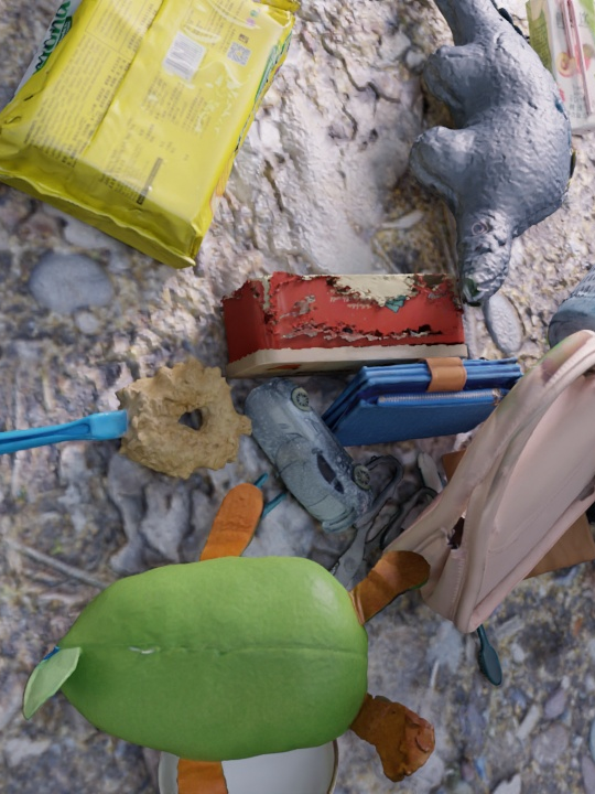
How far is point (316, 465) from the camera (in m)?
0.707
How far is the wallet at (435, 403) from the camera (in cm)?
75.2
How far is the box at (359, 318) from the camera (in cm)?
74.2
